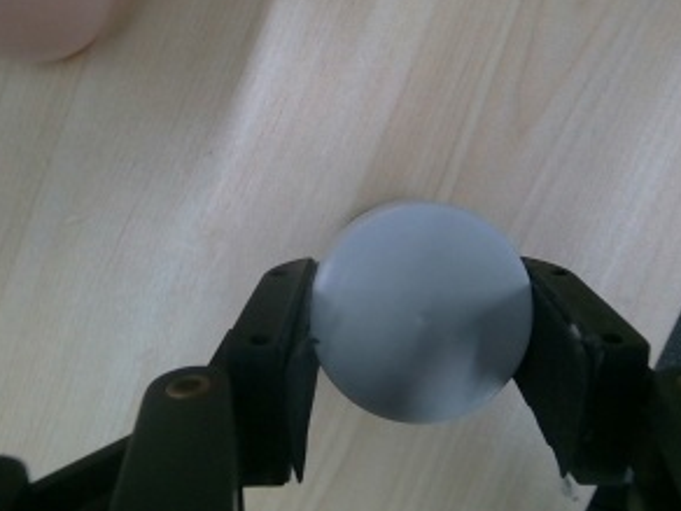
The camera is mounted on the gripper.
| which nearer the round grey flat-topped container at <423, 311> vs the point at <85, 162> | the round grey flat-topped container at <423, 311> |
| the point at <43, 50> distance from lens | 14 centimeters |
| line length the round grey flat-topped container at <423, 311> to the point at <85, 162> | 11 centimeters |
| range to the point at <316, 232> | 15 centimeters |
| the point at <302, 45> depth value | 14 centimeters |
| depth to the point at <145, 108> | 14 centimeters |
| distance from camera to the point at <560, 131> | 15 centimeters |
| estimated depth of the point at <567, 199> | 15 centimeters |
